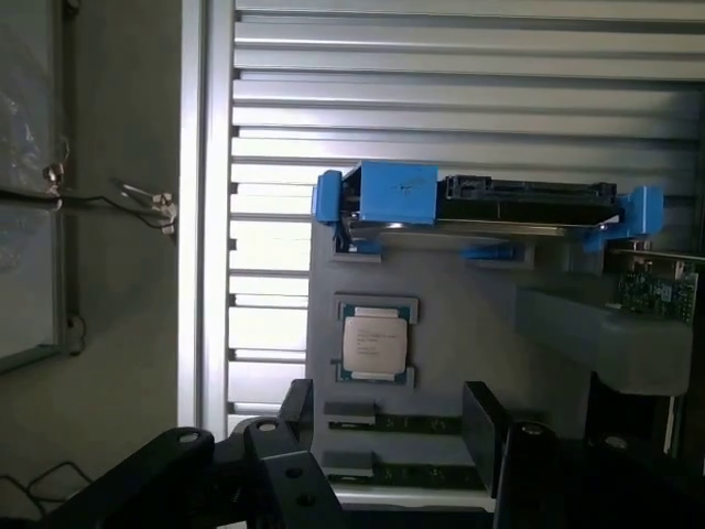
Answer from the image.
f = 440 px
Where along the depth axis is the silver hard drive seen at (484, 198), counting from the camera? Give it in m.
0.153 m
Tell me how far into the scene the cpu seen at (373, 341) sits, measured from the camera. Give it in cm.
29.0 cm
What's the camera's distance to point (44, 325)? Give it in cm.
105.3 cm
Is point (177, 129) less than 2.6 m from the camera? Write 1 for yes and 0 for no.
1
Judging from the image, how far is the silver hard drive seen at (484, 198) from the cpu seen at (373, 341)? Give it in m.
0.159 m
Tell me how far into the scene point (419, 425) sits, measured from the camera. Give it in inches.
11.5 in
